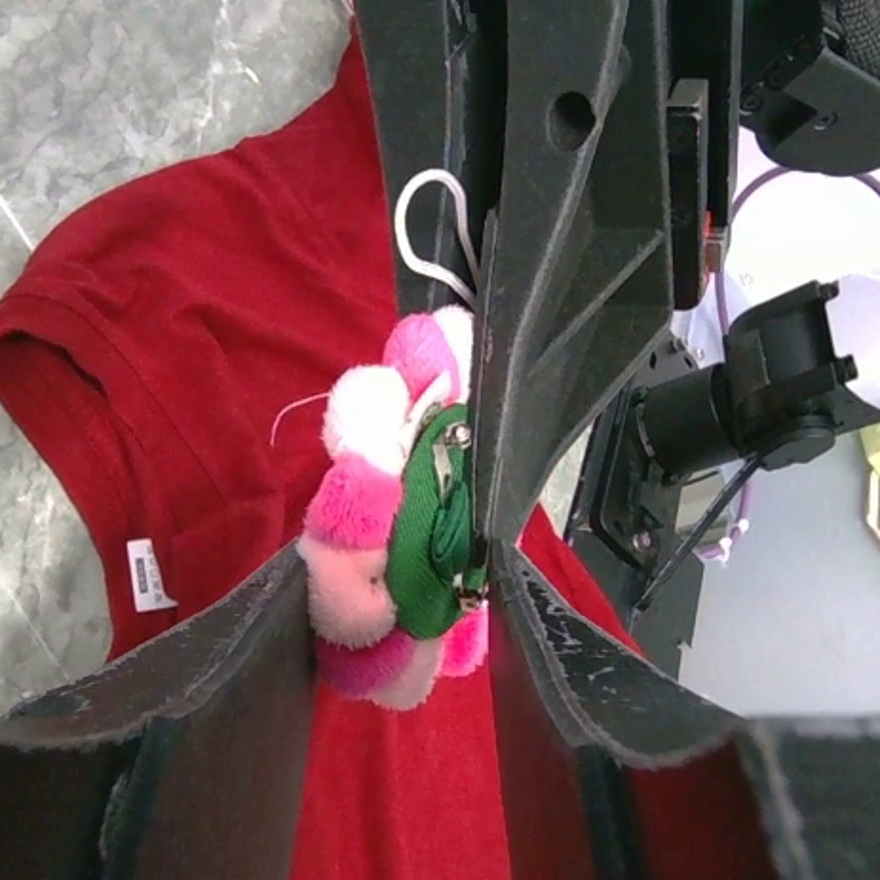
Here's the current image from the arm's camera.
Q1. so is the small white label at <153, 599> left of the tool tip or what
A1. Yes.

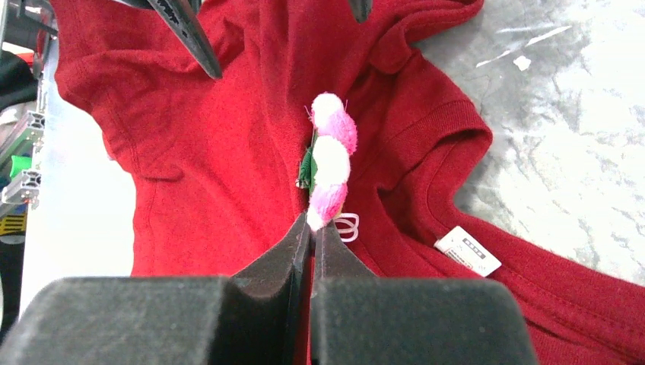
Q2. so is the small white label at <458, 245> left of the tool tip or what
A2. No.

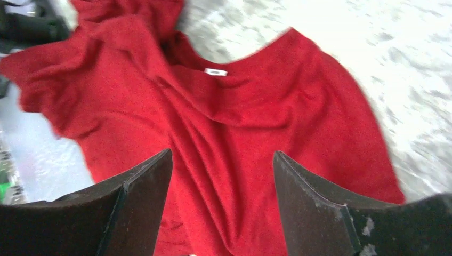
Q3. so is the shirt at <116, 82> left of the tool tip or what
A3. Yes.

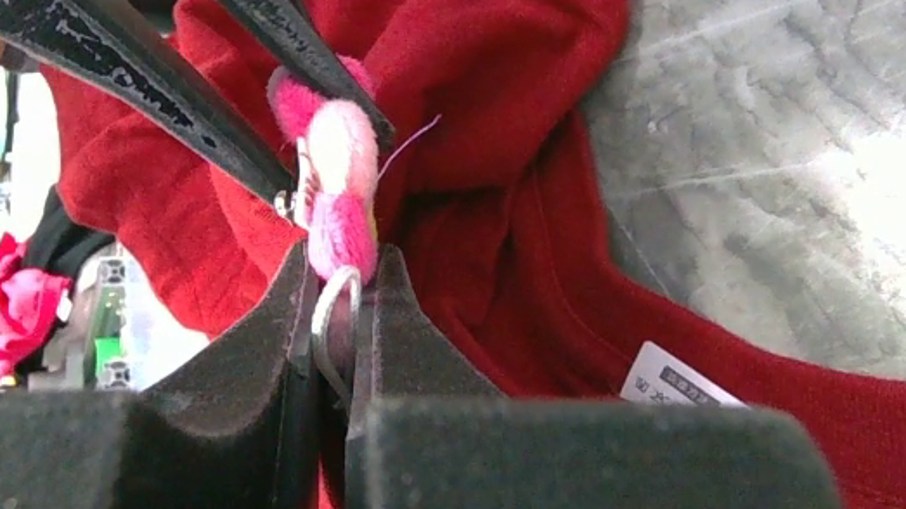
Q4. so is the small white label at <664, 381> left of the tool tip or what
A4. No.

